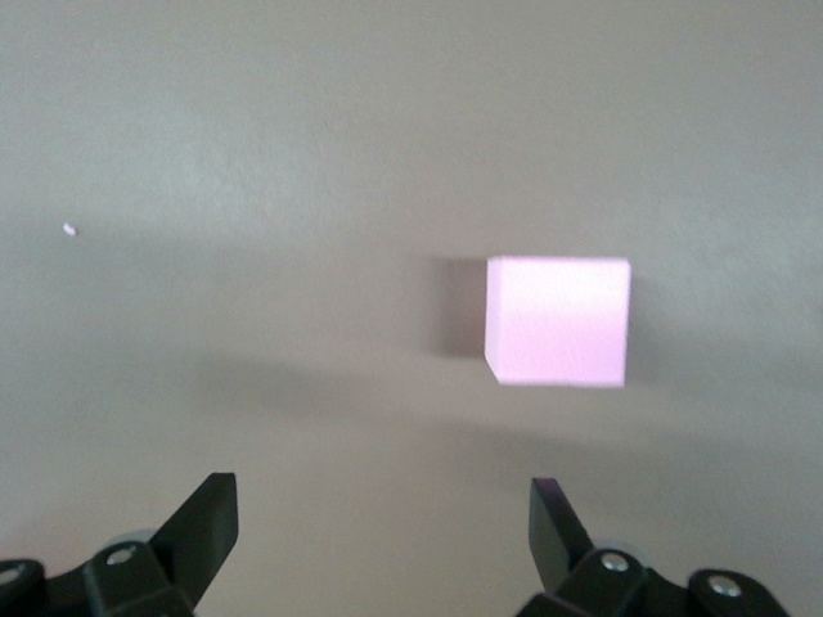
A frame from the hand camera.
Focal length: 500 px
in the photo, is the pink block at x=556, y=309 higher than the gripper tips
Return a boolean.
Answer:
true
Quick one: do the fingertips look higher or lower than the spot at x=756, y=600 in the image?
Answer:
higher
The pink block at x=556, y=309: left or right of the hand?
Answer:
right
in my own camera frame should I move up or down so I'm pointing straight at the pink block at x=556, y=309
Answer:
up
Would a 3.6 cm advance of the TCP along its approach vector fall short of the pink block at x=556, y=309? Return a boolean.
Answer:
true
